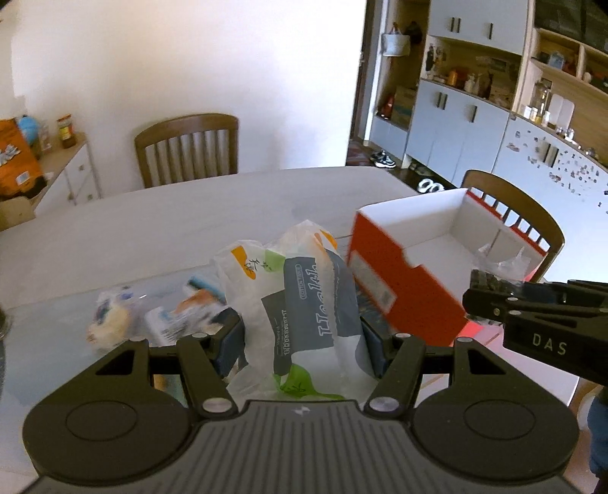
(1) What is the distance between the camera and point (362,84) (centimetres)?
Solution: 276.6cm
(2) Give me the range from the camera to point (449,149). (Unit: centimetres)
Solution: 206.1cm
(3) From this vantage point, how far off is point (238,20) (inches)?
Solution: 33.4in
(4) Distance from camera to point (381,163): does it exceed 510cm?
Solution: no
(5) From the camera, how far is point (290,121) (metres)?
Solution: 1.249m
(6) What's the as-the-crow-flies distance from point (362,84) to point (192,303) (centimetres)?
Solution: 322.3cm
